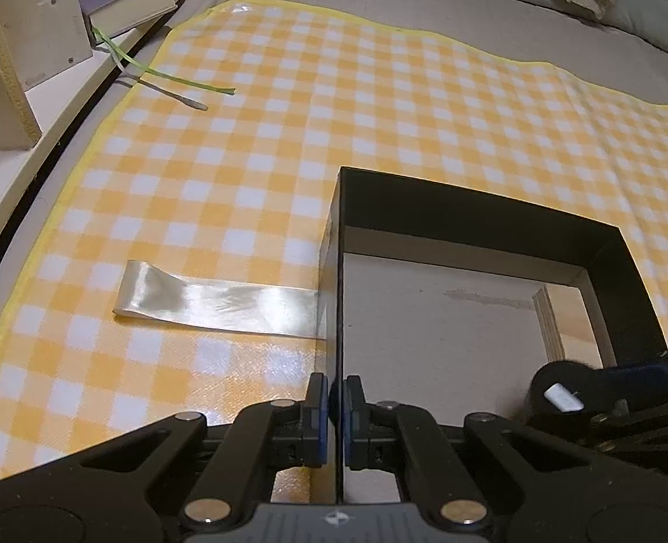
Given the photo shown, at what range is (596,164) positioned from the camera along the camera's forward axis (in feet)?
1.278

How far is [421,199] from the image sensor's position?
0.793 feet

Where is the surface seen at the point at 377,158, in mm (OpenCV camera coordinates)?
(34, -90, 335)

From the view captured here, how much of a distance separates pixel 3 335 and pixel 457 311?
0.278 metres

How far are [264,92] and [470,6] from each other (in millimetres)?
470

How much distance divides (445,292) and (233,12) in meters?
0.410

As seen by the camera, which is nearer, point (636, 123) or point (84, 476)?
point (84, 476)

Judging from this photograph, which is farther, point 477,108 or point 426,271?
point 477,108

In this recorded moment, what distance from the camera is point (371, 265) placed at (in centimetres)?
26.9

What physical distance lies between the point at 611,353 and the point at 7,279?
16.07 inches

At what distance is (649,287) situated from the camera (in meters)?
0.304

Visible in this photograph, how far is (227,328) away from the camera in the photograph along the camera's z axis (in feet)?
0.747

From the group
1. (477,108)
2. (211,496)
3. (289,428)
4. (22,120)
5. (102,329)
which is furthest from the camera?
(477,108)

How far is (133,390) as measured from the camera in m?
0.201

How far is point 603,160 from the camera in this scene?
0.393 meters

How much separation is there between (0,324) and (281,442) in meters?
0.216

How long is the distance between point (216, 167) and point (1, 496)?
27.6 centimetres

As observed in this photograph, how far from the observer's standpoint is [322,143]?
1.094 feet

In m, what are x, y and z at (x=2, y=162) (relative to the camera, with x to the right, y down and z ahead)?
(-0.254, -0.085, 0.253)

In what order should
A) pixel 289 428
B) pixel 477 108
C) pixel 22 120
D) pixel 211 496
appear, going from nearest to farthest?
pixel 211 496 → pixel 289 428 → pixel 22 120 → pixel 477 108

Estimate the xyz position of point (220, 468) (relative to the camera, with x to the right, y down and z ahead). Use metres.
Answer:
(-0.020, 0.035, 0.069)

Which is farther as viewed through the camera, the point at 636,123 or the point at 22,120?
the point at 636,123

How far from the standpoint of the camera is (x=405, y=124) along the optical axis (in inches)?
14.59
